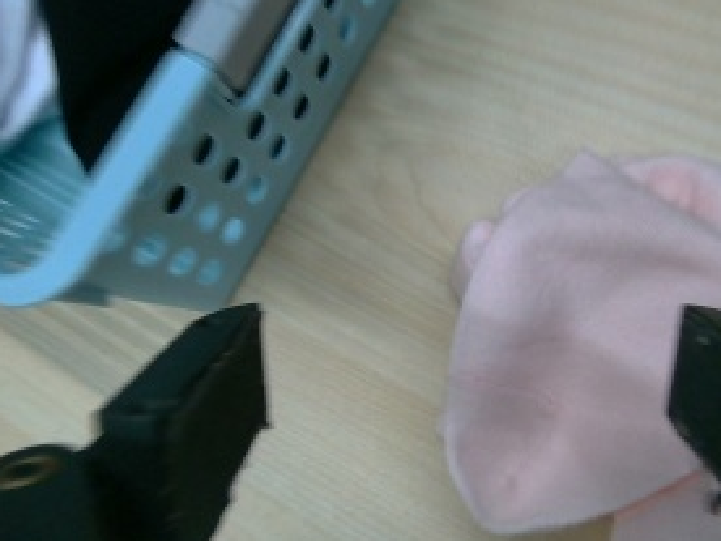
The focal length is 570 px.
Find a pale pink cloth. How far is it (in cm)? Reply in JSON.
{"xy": [638, 236], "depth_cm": 15.0}
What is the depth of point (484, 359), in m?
0.16
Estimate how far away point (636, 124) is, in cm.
18.0
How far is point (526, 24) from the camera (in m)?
0.19
